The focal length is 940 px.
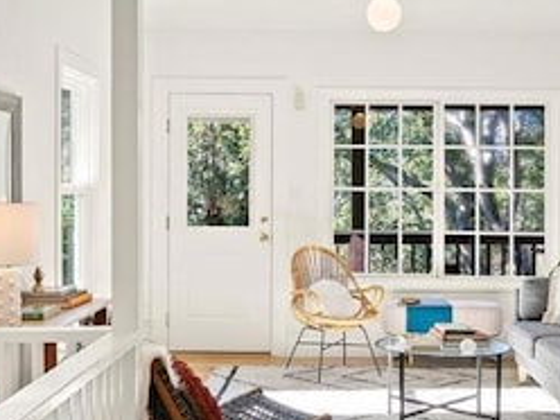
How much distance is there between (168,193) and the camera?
24.1 feet

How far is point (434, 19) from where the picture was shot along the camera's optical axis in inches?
260

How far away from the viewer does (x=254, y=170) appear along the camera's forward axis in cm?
732

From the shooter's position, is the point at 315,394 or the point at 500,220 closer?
the point at 315,394

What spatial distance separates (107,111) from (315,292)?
1912mm

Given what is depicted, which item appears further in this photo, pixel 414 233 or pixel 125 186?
pixel 414 233

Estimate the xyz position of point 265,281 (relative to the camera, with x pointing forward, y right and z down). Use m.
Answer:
(7.29, -0.11, 0.55)

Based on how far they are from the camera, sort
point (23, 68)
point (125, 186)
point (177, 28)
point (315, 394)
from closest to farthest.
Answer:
point (125, 186) → point (23, 68) → point (315, 394) → point (177, 28)

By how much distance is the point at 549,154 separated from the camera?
7.25m

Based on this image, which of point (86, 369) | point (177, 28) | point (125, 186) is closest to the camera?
point (86, 369)

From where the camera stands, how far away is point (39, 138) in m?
5.02

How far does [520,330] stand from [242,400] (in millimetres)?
2408

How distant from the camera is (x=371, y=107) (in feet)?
24.2

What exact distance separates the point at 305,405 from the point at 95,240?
1743mm

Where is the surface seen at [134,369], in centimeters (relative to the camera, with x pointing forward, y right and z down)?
(300, -46, 51)

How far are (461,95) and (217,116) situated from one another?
1.91 meters

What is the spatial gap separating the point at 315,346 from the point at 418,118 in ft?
6.44

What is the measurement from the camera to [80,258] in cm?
591

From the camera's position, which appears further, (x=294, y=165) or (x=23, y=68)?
(x=294, y=165)

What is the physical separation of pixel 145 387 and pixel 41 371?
643 mm

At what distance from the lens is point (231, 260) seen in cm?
731

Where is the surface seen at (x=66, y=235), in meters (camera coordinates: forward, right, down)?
(5.76, -1.29, 0.16)

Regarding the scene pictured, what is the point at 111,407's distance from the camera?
2.80 metres
